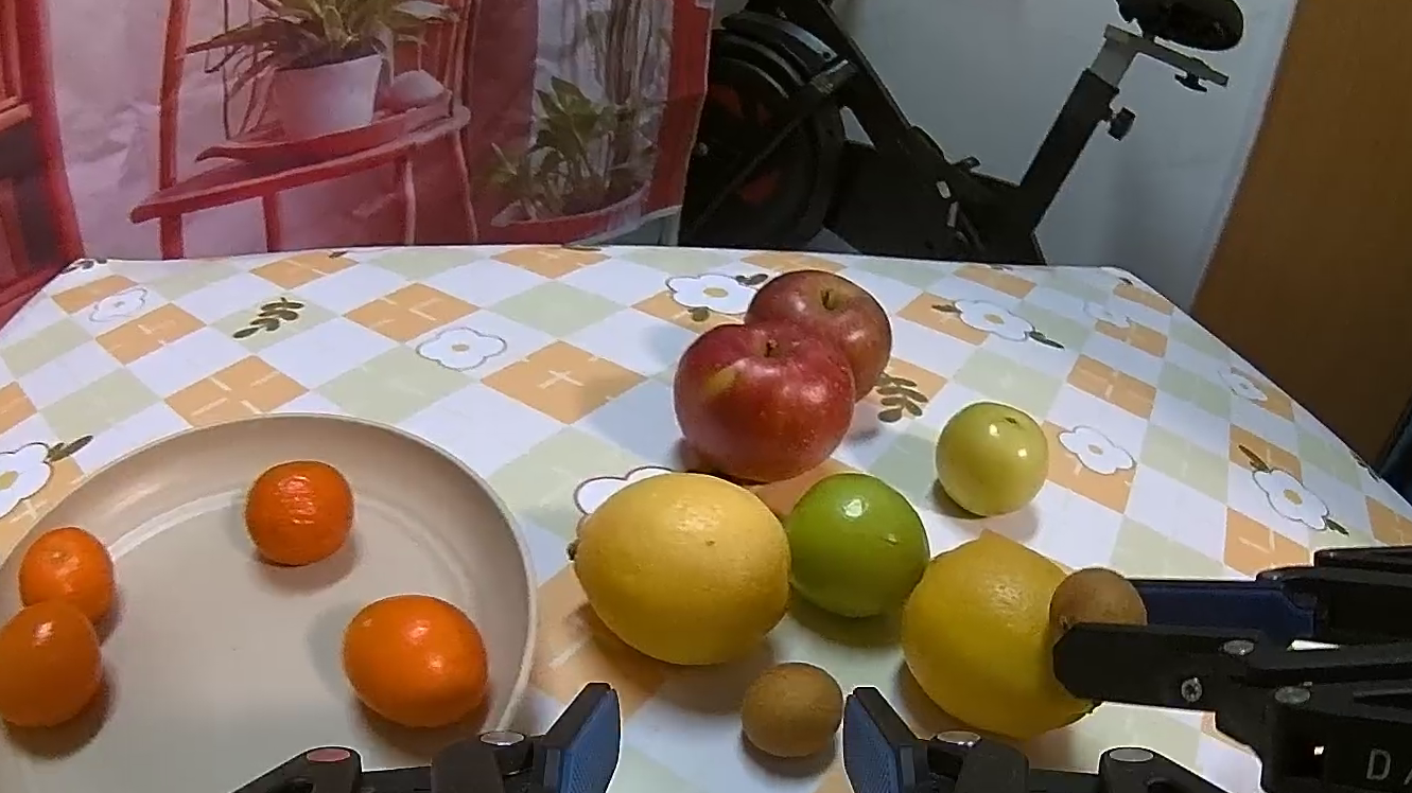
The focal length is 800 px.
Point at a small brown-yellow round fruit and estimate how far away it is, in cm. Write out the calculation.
Position in the image: (792, 706)
Opposite edges: (791, 663), (791, 758)
Span in the image = 758 - 663 = 95 px
Real span ~ 2.6 cm
Depth = focal length * real span / span in the image = 800 * 2.6 / 95 = 21.9 cm
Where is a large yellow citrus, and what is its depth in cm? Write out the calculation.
Position in the image: (680, 562)
Opposite edges: (575, 569), (788, 569)
Span in the image = 788 - 575 = 213 px
Real span ~ 6.0 cm
Depth = focal length * real span / span in the image = 800 * 6.0 / 213 = 22.5 cm
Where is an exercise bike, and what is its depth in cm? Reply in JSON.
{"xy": [781, 175], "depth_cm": 134.3}
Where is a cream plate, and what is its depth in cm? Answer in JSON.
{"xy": [226, 677], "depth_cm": 20.0}
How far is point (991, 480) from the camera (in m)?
0.296
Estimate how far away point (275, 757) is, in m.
0.186
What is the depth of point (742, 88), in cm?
127.0
